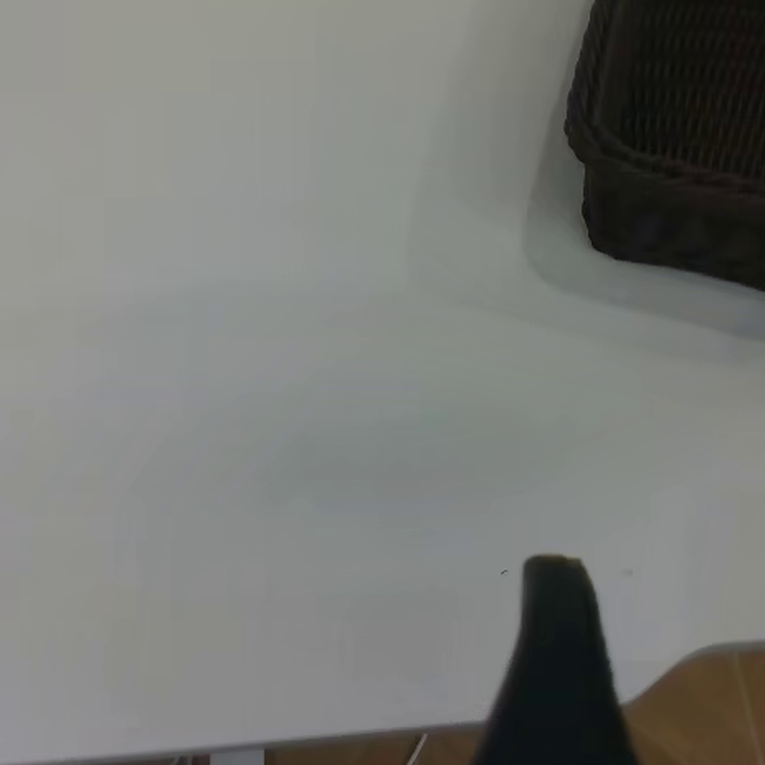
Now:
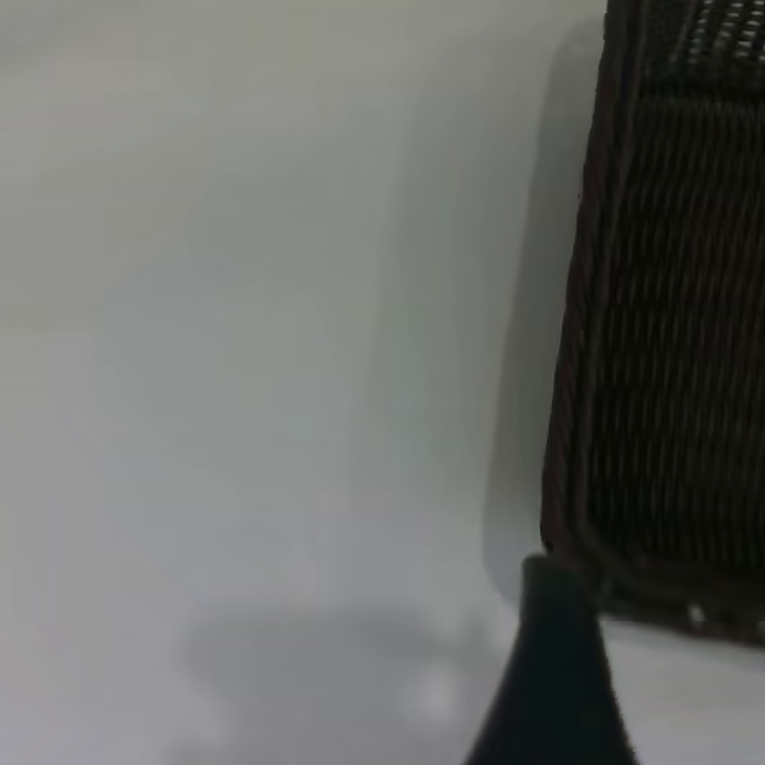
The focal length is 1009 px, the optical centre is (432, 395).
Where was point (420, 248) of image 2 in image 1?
[496, 42]
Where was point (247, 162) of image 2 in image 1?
out of view
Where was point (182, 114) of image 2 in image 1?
out of view
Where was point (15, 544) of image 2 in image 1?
[163, 201]
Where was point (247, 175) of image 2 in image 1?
out of view
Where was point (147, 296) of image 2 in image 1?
[282, 55]
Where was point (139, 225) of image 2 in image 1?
[282, 10]
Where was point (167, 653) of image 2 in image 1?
[270, 284]
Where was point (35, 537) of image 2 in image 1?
[179, 199]
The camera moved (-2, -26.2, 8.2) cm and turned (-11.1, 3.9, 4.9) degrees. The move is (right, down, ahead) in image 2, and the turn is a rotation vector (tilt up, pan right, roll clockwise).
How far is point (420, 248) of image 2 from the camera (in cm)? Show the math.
Match in image 1: (496, 42)
Lens distortion: small
Corrected for the turn = (496, 42) rotated by (11.1, -3.9, -4.9) degrees = (388, -198)
Parallax in y = -198 − 248 = -446 px
Pixels from centre = -198 − 395 = -593 px
Depth = (focal length × move down − pixels from centre × move ahead) ÷ parallax = (1009 × (-26.2) − (-593) × 8.2) ÷ (-446) = (-26435.8 − (-4862.6)) ÷ (-446) = -21573.2 ÷ (-446) = 48.4 cm
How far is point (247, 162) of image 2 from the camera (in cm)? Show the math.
Match in image 1: out of view, so can't triangulate
Estimated depth ≈ 49.5 cm
